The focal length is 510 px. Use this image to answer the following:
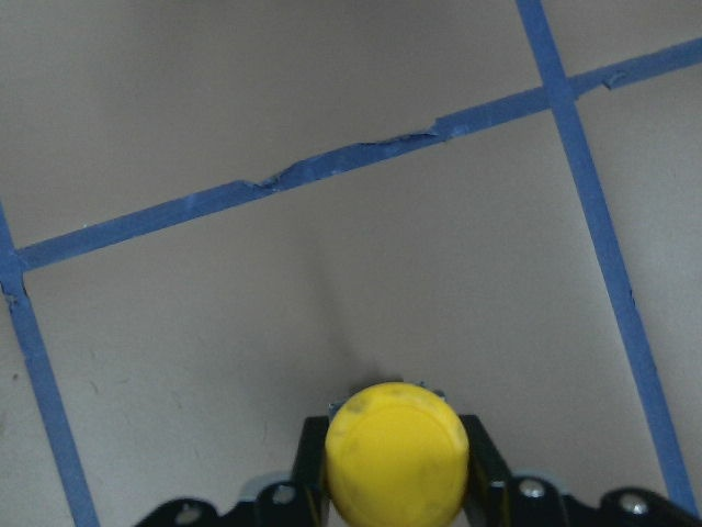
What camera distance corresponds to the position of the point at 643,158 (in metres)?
0.208

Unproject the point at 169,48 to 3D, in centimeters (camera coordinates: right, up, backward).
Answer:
(-7.6, 8.8, -21.0)

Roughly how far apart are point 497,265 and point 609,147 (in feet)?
0.217

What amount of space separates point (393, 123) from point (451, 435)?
0.412 ft

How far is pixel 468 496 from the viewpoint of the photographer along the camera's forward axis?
0.137 meters

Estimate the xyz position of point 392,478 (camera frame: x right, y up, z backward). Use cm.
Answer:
(1.0, -5.7, -13.7)

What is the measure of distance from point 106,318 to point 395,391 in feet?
0.430

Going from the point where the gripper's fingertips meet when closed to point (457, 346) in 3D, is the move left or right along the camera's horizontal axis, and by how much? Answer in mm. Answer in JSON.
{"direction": "right", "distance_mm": 31}

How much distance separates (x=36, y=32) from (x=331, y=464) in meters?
0.209

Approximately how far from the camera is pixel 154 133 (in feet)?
0.690

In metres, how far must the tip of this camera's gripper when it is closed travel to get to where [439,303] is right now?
0.068

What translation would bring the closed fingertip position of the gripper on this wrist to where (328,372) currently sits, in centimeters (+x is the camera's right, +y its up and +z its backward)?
(-2.2, 1.3, -5.0)

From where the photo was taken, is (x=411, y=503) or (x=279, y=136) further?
(x=279, y=136)

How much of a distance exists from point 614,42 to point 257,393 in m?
0.205

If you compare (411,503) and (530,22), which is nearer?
(411,503)

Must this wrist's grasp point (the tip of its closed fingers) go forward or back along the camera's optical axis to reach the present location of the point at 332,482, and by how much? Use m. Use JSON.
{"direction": "back", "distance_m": 0.023}

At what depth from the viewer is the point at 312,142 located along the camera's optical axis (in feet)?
0.687

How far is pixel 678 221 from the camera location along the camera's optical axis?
0.208 m

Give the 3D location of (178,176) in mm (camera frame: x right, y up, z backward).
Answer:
(-72, 36, -210)

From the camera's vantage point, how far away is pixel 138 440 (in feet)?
0.693

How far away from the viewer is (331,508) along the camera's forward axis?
0.195 metres

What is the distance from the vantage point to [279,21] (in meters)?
0.209

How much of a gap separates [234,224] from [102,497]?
126mm

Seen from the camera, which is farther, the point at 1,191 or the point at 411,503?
the point at 1,191

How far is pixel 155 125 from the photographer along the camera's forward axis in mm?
210
